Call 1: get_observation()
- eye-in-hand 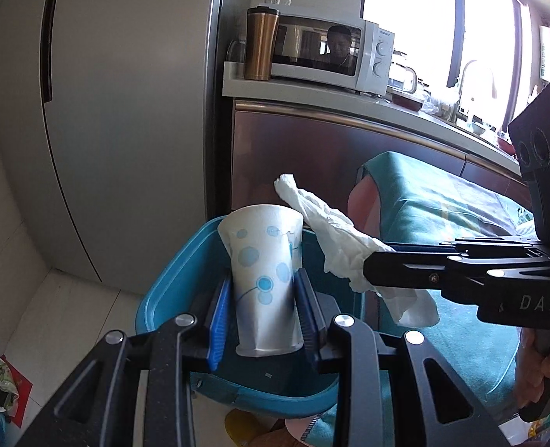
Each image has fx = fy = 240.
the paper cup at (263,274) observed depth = 10.7 centimeters.
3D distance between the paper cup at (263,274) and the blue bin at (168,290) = 14.7 centimeters.
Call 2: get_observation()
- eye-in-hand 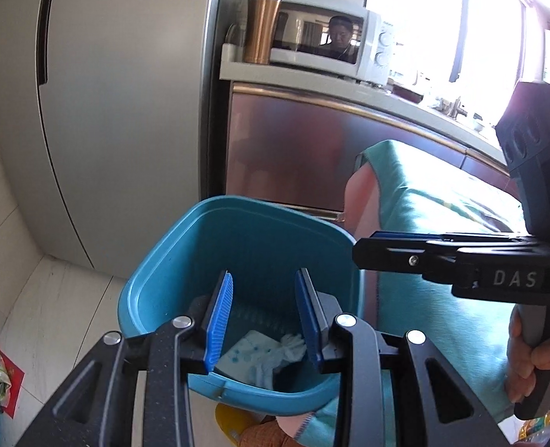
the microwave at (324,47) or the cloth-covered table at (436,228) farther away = The microwave.
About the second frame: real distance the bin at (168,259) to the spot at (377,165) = 37.6 centimeters.
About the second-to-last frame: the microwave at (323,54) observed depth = 57.2 centimeters.
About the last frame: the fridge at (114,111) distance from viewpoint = 39.8 centimeters.
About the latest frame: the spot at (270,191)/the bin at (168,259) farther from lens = The spot at (270,191).
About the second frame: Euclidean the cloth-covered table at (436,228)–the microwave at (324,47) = 62.6 centimeters.
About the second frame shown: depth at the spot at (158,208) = 56.9 centimeters.
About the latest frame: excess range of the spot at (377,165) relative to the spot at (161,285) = 19.7 centimeters.
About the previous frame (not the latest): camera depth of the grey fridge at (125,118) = 41.5 centimeters.
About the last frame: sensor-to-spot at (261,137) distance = 55.4 centimeters.
